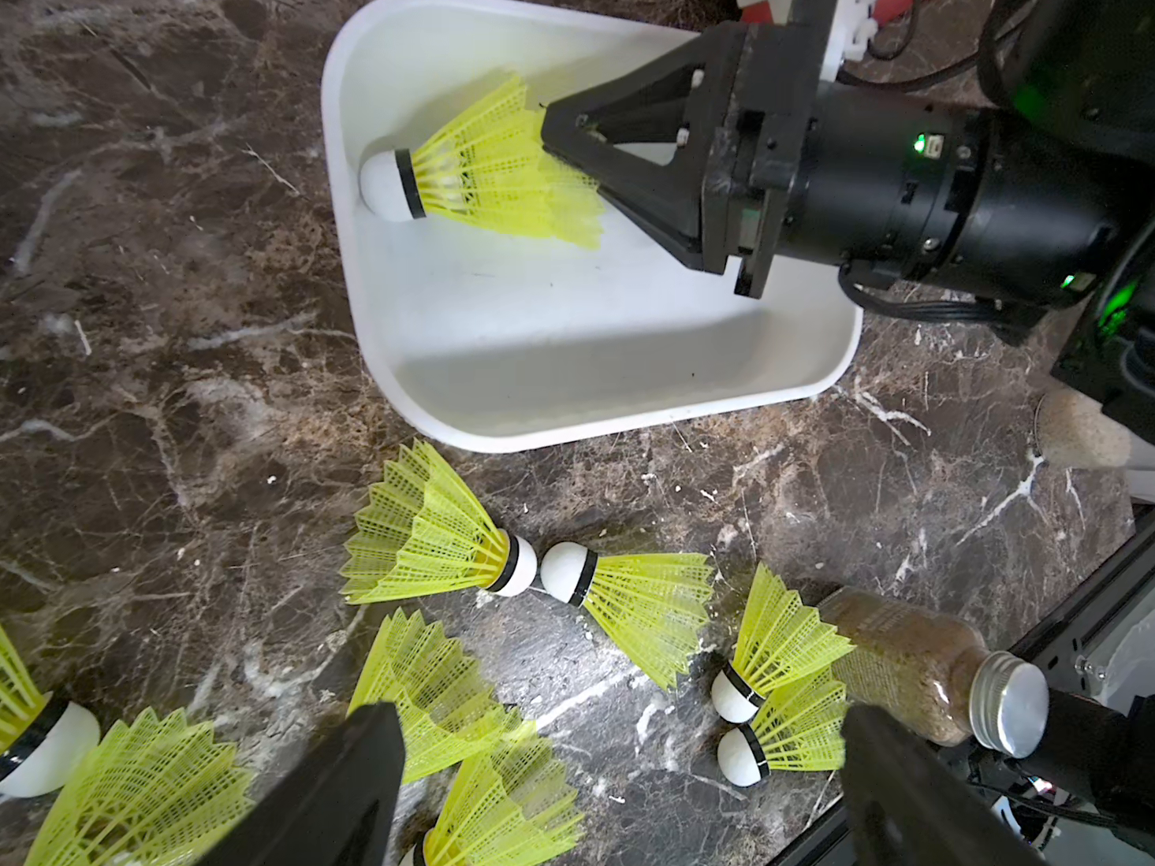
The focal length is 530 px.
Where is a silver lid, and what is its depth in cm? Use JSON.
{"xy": [1007, 703], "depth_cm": 24.6}
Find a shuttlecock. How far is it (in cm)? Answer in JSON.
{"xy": [786, 644], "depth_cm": 28.1}
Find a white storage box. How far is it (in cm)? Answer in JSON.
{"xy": [528, 342], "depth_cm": 26.9}
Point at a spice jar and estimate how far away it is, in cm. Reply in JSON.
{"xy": [918, 667], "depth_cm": 27.3}
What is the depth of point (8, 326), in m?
0.191
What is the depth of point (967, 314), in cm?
18.9
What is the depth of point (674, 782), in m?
0.301
